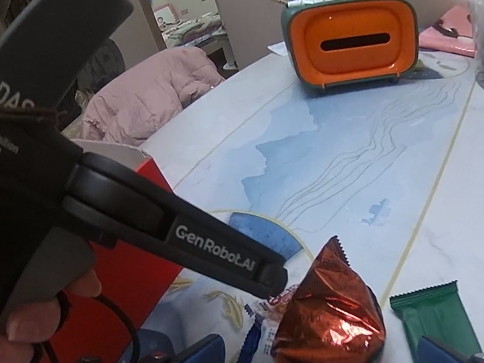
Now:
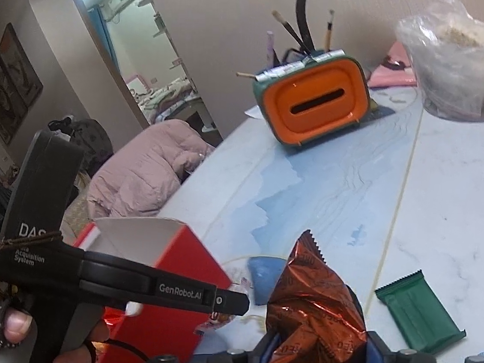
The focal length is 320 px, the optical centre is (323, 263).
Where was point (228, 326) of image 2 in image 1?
[187, 297]
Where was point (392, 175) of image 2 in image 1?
[432, 146]
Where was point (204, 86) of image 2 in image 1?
[231, 18]
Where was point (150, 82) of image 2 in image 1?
[180, 13]
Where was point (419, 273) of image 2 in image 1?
[453, 284]
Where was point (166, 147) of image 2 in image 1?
[176, 74]
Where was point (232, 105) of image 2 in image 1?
[257, 41]
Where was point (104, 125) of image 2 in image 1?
[121, 48]
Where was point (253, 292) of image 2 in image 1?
hidden
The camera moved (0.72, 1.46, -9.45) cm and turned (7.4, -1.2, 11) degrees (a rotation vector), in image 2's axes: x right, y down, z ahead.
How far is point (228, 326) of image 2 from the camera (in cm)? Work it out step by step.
Same point in image 1: (187, 297)
Lens distortion: too large to triangulate
Depth ≈ 35.1 cm
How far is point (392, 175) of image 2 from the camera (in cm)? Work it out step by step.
Same point in image 1: (432, 146)
Lens distortion: too large to triangulate
Depth ≈ 43.7 cm
